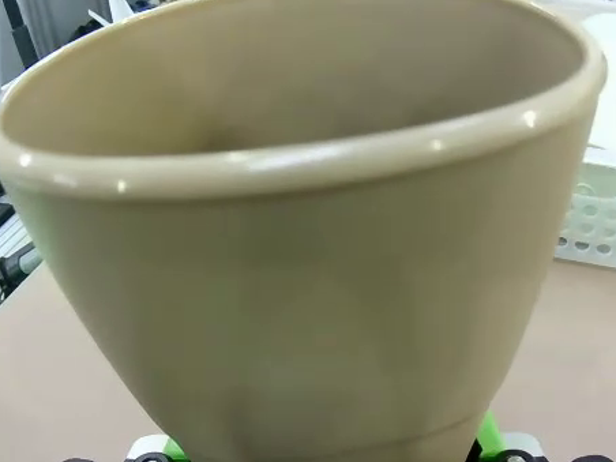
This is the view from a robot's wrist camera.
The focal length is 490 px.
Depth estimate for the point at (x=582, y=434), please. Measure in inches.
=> That's 6in.
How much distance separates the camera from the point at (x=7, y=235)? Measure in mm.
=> I'd say 653mm.
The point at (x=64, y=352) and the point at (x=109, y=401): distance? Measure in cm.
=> Somewhere around 5cm.
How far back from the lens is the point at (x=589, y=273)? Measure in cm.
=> It's roughly 23cm from the lens.
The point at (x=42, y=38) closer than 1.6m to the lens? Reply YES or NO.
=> NO
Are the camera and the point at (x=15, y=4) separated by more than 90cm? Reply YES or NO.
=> NO
